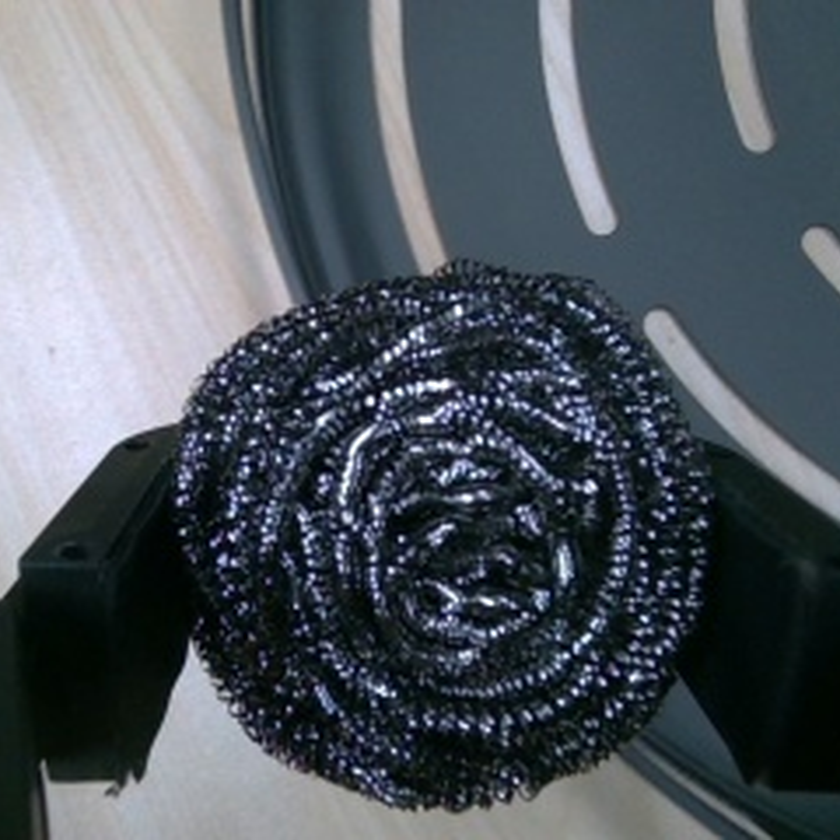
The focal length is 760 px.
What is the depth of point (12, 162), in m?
0.190
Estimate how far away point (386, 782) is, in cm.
6.7
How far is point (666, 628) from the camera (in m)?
0.066
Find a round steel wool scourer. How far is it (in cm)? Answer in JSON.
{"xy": [442, 498], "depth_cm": 6.3}
